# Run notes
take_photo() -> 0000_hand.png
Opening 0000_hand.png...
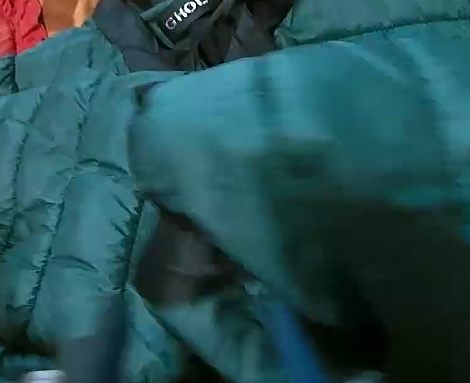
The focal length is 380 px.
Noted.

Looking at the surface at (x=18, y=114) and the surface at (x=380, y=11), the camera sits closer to the surface at (x=380, y=11).
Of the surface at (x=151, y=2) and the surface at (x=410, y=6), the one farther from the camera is the surface at (x=151, y=2).
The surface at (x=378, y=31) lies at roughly 7.0 in from the camera.
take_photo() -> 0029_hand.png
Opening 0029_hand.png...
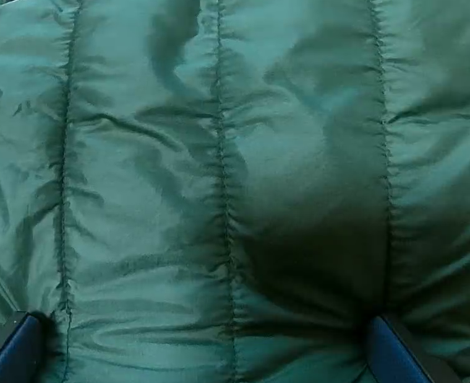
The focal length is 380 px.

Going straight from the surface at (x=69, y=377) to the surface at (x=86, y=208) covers 2.0 in.
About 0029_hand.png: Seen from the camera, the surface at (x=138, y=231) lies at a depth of 3.8 in.
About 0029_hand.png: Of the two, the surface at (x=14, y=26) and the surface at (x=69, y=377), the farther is the surface at (x=14, y=26).
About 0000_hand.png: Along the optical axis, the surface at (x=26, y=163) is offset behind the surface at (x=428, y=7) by 1.4 in.
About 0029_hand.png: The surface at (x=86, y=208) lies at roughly 4.0 in from the camera.
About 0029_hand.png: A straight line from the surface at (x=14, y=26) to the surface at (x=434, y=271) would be 6.3 in long.
